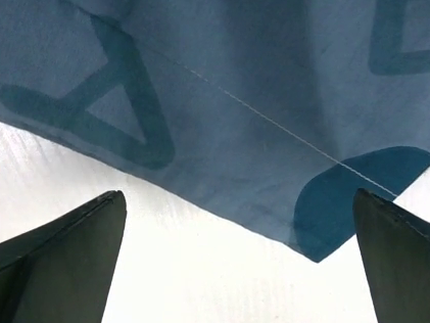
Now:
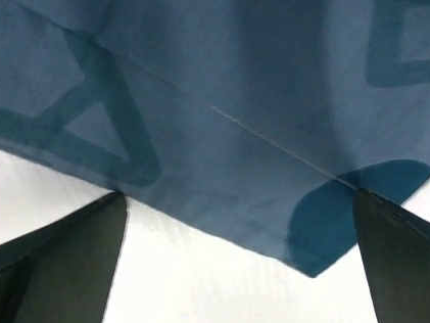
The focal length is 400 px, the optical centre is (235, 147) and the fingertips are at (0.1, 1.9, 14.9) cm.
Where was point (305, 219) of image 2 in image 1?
[311, 203]
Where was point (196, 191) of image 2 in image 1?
[207, 174]
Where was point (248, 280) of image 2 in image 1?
[255, 264]
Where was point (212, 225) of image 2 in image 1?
[222, 207]
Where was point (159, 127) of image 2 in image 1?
[175, 110]
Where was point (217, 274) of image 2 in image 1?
[224, 257]
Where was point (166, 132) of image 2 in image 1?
[181, 115]
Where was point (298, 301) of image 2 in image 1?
[302, 286]
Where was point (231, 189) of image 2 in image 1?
[241, 172]
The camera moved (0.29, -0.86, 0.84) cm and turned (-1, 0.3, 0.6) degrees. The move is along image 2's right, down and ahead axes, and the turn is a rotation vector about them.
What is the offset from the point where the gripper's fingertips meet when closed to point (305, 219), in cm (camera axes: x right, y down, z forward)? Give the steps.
In image 1: (311, 203)
Lens distortion: small
With the camera's turn undone = (311, 203) rotated by (1, -0.3, -0.6) degrees = (309, 195)
Shift in y = 195 − 219 = -24 px
Pixels from centre = 195 − 147 = 48 px
Depth = (focal length × move down − pixels from centre × move ahead) ÷ shift = (400 × (-0.86) − 48 × 0.84) ÷ (-24) = (-344 − 40.32) ÷ (-24) = -384.32 ÷ (-24) = 16.0 cm
Right of the camera = (x − centre x) × depth ÷ focal length = (305 − 235) × 16.0 ÷ 400 = 2.8 cm
Down from the camera = (y − centre y) × depth ÷ focal length = (219 − 147) × 16.0 ÷ 400 = 2.9 cm
Offset = (right, down, depth) − fingertips = (2.8, 2.9, 16.0) − (0.1, 1.9, 14.9) = (2.7, 1.0, 1.1) cm
Between the fingers? maybe
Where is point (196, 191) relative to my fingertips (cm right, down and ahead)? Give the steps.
In image 1: (207, 174)
Lens distortion: small
With the camera's turn undone = (207, 174) rotated by (1, -0.3, -0.6) degrees = (205, 167)
Shift in y = 167 − 191 = -24 px
Pixels from centre = 167 − 147 = 20 px
Depth = (focal length × move down − pixels from centre × move ahead) ÷ shift = (400 × (-0.86) − 20 × 0.84) ÷ (-24) = (-344 − 16.8) ÷ (-24) = -360.8 ÷ (-24) = 15.0 cm
Right of the camera = (x − centre x) × depth ÷ focal length = (196 − 235) × 15.0 ÷ 400 = -1.5 cm
Down from the camera = (y − centre y) × depth ÷ focal length = (191 − 147) × 15.0 ÷ 400 = 1.6 cm
Offset = (right, down, depth) − fingertips = (-1.5, 1.6, 15.0) − (0.1, 1.9, 14.9) = (-1.6, -0.3, 0.1) cm
Between the fingers? yes
